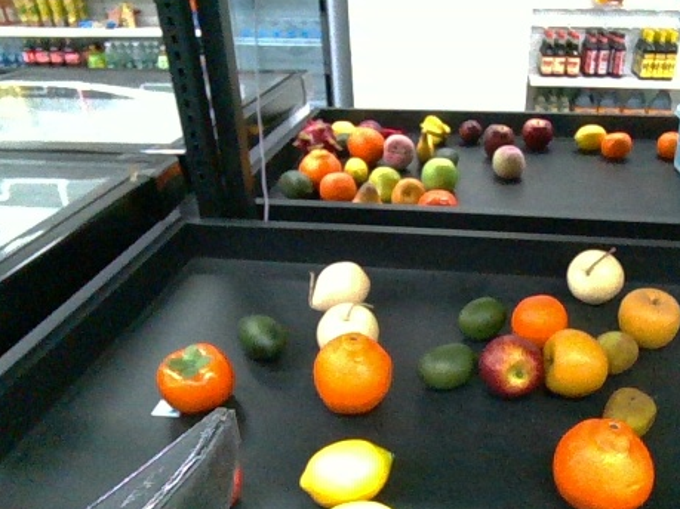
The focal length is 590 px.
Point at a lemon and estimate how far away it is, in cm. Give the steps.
Position in the image: (347, 471)
Opposite edges: (300, 481), (393, 462)
Span in pixels = sqrt((393 - 300)^2 + (481 - 462)^2) = 95 px
Physical span ≈ 9.7 cm
Depth = focal length * physical span / span in pixels = 590 * 9.7 / 95 = 60.2 cm
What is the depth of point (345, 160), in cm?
159.2
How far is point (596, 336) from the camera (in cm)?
88.6
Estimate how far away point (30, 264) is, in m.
0.772
